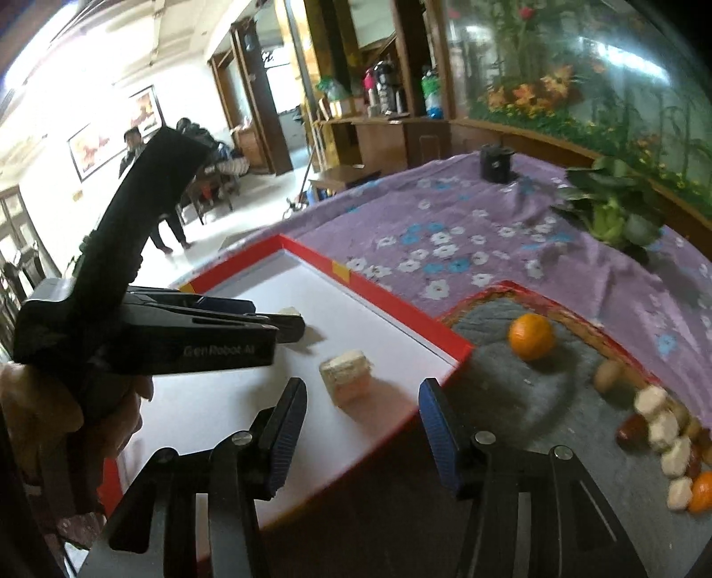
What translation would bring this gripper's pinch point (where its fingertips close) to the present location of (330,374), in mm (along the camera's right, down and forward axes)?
(-17, -3, 24)

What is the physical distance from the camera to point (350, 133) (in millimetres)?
1818

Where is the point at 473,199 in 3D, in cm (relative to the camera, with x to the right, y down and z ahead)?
(17.0, -17.3, 35.7)

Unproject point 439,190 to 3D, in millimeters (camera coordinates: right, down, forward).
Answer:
(129, -200, 390)

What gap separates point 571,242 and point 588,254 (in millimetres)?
31

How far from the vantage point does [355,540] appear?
0.362 ft

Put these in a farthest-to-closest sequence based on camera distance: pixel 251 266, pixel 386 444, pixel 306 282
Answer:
pixel 251 266 → pixel 306 282 → pixel 386 444

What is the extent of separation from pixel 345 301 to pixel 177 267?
95.10 inches

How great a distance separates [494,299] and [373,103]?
1.766m

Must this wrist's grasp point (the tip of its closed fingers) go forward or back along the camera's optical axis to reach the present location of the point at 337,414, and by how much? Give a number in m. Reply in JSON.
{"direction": "forward", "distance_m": 0.032}

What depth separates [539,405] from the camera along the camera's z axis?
143mm

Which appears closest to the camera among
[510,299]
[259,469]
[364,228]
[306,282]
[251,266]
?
[259,469]

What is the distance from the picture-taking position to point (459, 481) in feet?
0.202

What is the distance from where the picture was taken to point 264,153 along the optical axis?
3129mm

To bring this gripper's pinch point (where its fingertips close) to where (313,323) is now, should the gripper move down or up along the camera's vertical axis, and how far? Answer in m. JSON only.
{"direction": "up", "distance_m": 0.031}

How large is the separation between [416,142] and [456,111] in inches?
11.61

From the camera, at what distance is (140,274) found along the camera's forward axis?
2161 millimetres

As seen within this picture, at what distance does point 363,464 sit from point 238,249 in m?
0.323

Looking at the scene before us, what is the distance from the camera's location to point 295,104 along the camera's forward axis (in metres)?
3.225

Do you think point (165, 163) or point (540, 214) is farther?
point (540, 214)

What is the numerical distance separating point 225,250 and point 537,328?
0.380m

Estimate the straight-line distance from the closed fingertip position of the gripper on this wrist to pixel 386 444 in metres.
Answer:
0.031

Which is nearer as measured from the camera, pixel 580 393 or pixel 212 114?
pixel 580 393

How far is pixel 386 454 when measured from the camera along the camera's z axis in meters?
0.143

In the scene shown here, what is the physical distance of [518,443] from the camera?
132 mm

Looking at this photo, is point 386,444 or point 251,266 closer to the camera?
point 386,444

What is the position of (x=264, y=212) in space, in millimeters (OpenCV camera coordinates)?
(-897, -985, 2373)
